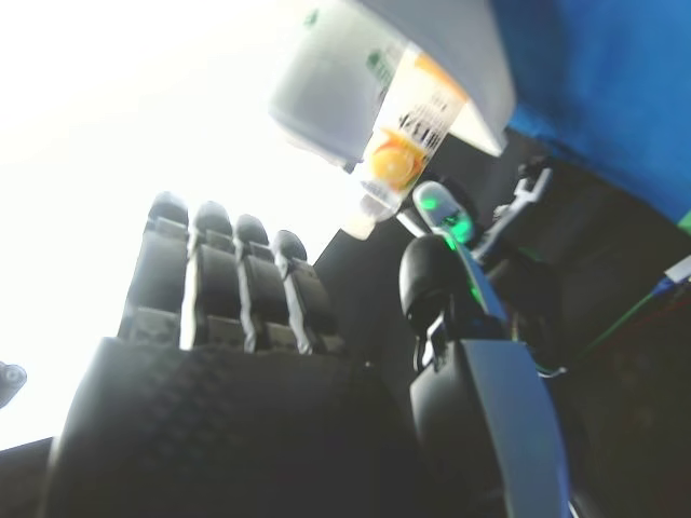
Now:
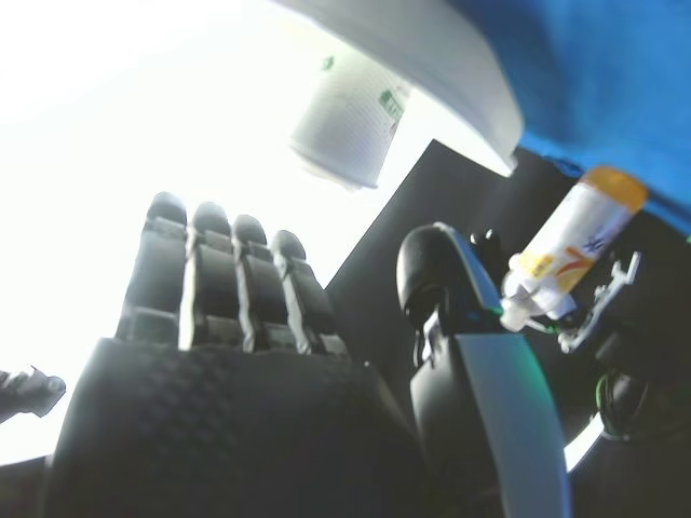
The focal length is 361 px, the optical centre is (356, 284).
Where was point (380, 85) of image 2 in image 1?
[368, 45]
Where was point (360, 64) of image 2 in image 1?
[347, 18]
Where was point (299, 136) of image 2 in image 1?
[279, 101]
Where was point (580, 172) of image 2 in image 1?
[568, 153]
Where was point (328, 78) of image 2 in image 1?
[312, 35]
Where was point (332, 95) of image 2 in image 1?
[315, 55]
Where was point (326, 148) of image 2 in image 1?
[308, 114]
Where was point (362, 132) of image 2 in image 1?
[348, 98]
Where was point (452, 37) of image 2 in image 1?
out of view
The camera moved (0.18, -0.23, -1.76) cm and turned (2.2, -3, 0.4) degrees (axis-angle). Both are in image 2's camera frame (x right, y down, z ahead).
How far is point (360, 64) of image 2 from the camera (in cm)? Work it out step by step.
Same point in image 1: (347, 18)
Lens distortion: small
With the camera's turn undone = (347, 18) rotated by (-2.2, 3, -0.4) degrees = (364, 39)
Parallax in y = 39 - 64 = -25 px
Pixels from centre = 39 - 284 = -245 px
Depth = (focal length * move down - pixels from centre * move ahead) / parallax = (361 * (-0.23) - (-245) * (-1.76)) / (-25) = (-83.03 - 431.2) / (-25) = -514.23 / (-25) = 20.6 cm
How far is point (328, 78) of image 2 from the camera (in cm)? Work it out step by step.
Same point in image 1: (312, 35)
Lens distortion: small
With the camera's turn undone = (312, 35) rotated by (-2.2, 3, -0.4) degrees = (330, 56)
Parallax in y = 56 - 78 = -22 px
Pixels from centre = 56 - 284 = -228 px
Depth = (focal length * move down - pixels from centre * move ahead) / parallax = (361 * (-0.23) - (-228) * (-1.76)) / (-22) = (-83.03 - 401.28) / (-22) = -484.31 / (-22) = 22.0 cm
